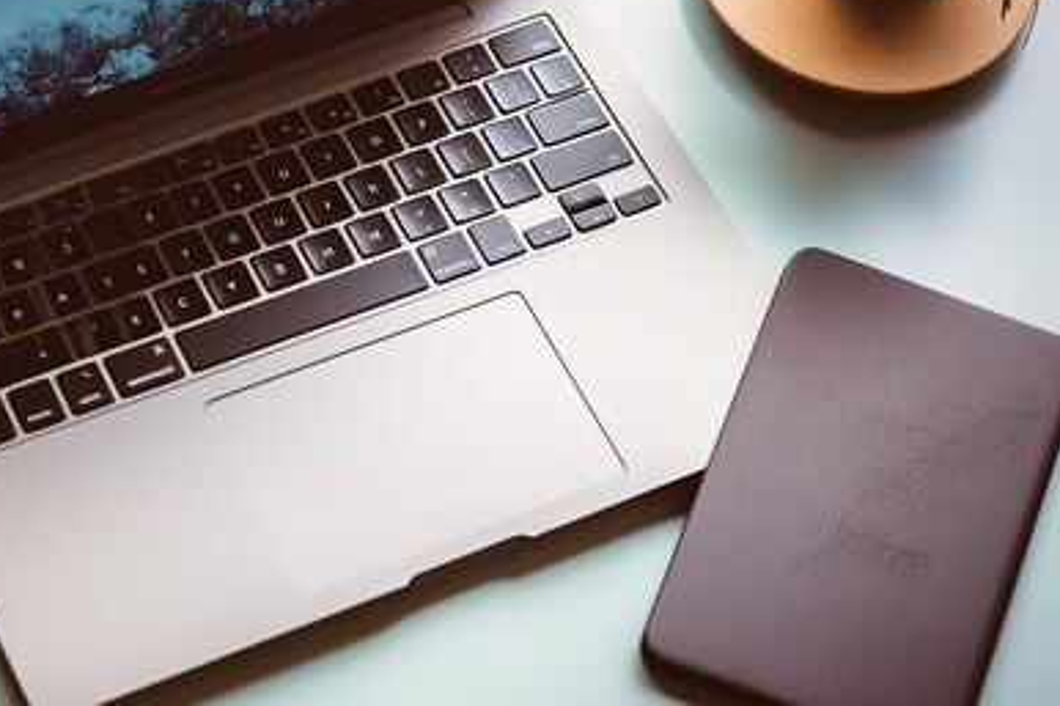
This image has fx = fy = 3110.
The distance between the lens and the laptop keyboard is 113.9cm.
Tip to tip, the laptop trackpad measures about 12.3cm.
From the laptop key at 300,311 to the laptop keyboard at 262,232 it is 3.4cm.
By my estimate, the laptop trackpad is 110.4cm from the camera.
The span of the laptop key at 300,311 along its longest direction is 9.1cm.
